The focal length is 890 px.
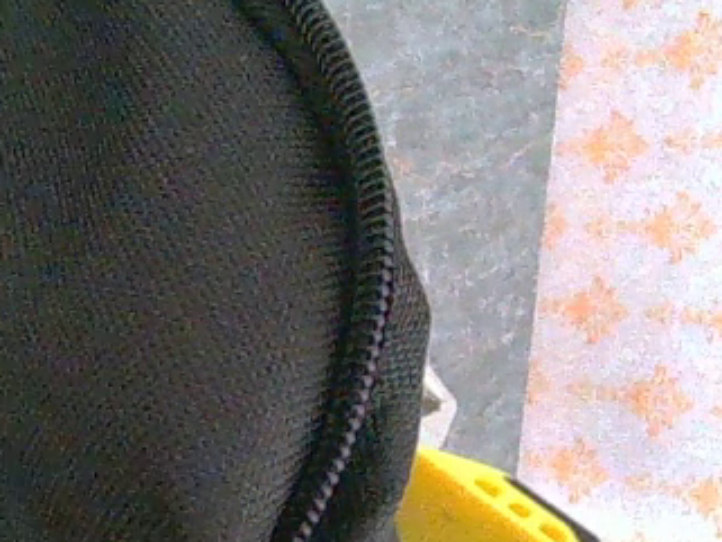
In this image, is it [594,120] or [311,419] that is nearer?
[311,419]

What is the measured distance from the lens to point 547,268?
0.84m

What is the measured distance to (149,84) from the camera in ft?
0.37

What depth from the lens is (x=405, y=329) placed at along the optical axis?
0.10 m

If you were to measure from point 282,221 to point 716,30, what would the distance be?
2.454ft

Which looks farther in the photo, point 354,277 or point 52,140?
point 52,140

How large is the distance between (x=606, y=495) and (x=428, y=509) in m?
0.55

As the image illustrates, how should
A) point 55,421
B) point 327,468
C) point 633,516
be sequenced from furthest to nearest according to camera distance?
point 633,516, point 55,421, point 327,468

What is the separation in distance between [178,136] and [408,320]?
0.120 feet

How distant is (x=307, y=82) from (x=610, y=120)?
75.1 centimetres

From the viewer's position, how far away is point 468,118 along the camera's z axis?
69.9cm

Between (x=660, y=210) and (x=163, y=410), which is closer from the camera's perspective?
(x=163, y=410)

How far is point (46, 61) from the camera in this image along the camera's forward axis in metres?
0.13

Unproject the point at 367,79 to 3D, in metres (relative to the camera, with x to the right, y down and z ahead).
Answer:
(0.002, -0.123, 0.603)

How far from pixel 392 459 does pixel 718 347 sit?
0.71 m

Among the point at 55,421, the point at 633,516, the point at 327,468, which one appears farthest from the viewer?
the point at 633,516

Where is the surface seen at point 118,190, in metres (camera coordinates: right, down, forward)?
(-0.031, -0.010, 0.112)

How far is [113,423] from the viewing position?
0.10 metres

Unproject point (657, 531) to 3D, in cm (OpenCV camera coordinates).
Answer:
(24.7, 22.0, 76.1)

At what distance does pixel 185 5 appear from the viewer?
0.12m

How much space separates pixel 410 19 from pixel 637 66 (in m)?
0.26

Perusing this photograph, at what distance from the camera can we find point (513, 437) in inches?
31.15

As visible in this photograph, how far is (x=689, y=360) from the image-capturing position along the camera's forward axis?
0.76 m
